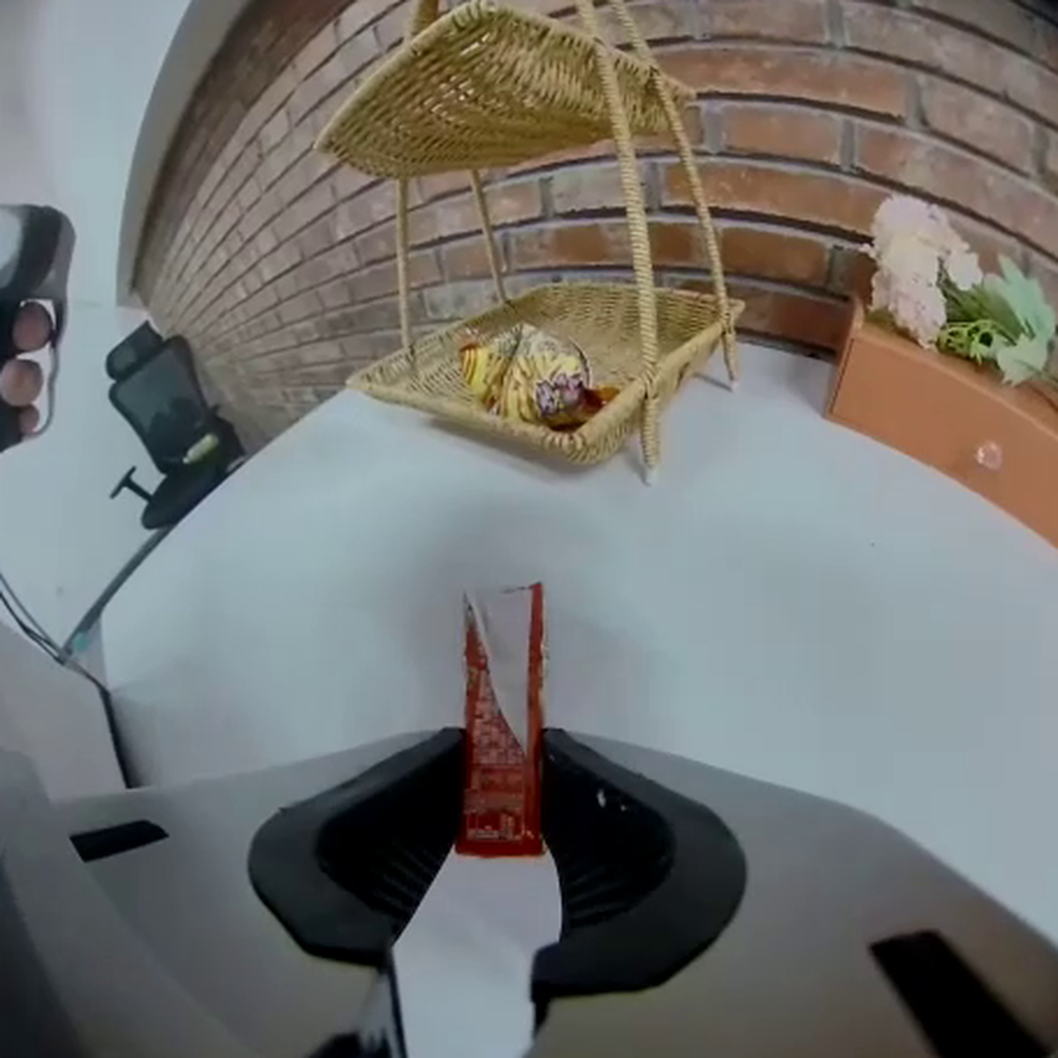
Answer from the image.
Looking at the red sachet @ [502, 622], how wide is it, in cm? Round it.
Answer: 2
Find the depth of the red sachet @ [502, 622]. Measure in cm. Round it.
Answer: 11
